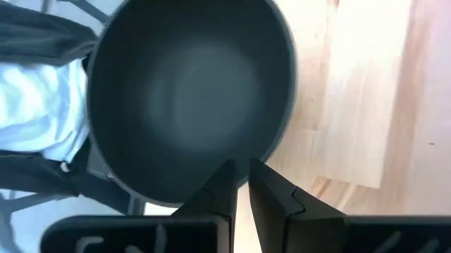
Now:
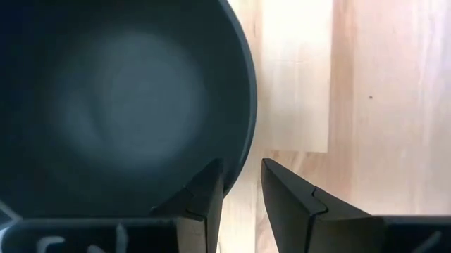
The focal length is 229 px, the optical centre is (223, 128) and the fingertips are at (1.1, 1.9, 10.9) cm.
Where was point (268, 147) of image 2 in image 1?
[320, 174]
